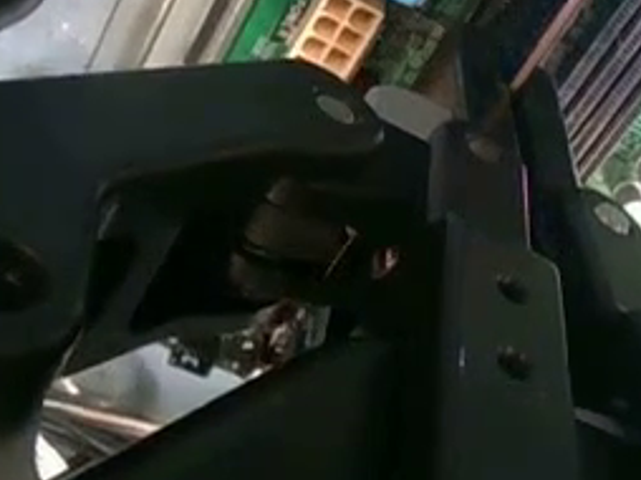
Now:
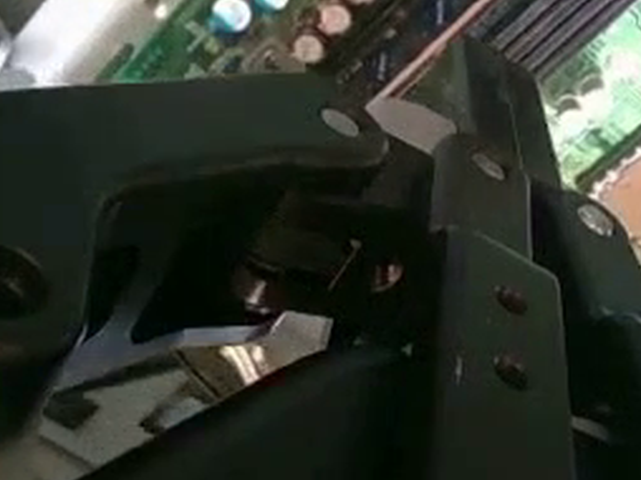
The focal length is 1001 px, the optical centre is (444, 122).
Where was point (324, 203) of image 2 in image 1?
on the gripper
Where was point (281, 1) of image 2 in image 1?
hidden
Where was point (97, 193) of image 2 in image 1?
on the gripper
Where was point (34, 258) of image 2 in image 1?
on the gripper
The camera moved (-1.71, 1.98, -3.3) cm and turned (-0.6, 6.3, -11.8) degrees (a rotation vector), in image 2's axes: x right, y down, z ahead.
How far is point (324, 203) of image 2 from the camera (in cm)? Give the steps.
In image 1: it moves with the camera, so can't triangulate
Depth: about 10.6 cm
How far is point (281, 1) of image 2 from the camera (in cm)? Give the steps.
In image 1: hidden, so can't triangulate
Depth: about 20.4 cm
